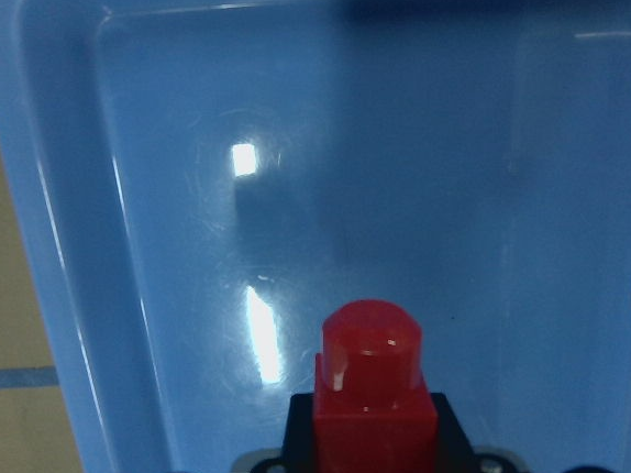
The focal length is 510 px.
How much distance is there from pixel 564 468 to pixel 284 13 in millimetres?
240

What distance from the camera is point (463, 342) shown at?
22.1cm

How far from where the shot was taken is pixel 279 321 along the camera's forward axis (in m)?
0.218

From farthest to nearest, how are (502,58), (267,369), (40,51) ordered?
(267,369) > (502,58) > (40,51)

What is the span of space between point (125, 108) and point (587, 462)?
260mm

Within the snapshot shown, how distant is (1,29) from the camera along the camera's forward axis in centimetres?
15.8

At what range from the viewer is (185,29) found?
0.183 metres

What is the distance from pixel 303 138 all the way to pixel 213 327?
0.089 m

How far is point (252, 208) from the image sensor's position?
0.203m

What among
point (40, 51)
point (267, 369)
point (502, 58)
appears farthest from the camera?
point (267, 369)

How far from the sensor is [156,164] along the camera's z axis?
0.647 feet

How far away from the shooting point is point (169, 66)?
0.187 meters

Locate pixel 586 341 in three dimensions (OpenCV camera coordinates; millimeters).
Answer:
(120, 46, 222)

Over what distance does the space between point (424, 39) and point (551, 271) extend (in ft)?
0.355

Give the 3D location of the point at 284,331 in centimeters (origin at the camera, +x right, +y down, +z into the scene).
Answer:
(-1.3, 4.1, 21.9)

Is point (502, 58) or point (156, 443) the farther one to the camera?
point (156, 443)

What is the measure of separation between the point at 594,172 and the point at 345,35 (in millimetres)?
111

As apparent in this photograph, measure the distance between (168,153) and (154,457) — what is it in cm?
13.4

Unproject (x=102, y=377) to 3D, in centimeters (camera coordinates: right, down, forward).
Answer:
(-8.2, 5.5, 19.9)

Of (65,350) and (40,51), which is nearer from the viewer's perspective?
(40,51)

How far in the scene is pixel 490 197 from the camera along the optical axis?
202mm

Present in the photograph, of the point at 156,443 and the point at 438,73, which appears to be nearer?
the point at 438,73

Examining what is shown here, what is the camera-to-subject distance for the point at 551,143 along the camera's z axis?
0.196 meters
